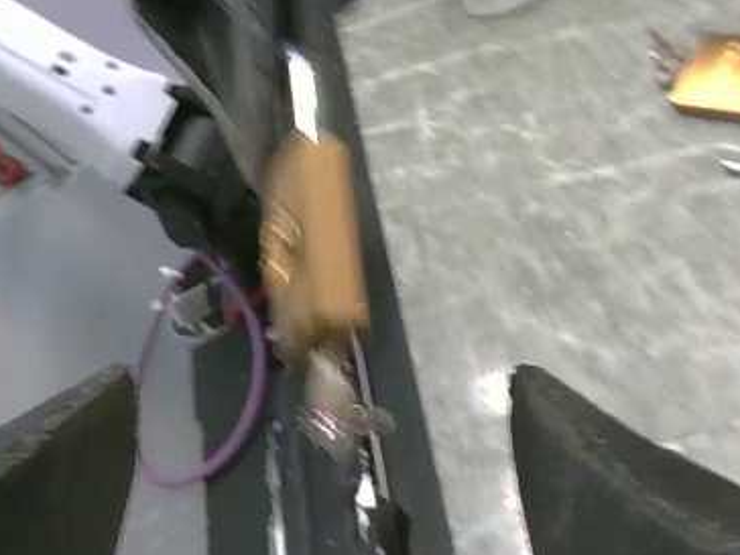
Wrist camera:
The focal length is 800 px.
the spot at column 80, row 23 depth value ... 0.74 metres.
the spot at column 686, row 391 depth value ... 0.41 metres.
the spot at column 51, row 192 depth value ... 0.84 metres.
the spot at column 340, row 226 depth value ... 0.13 metres.
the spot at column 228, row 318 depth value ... 0.59 metres.
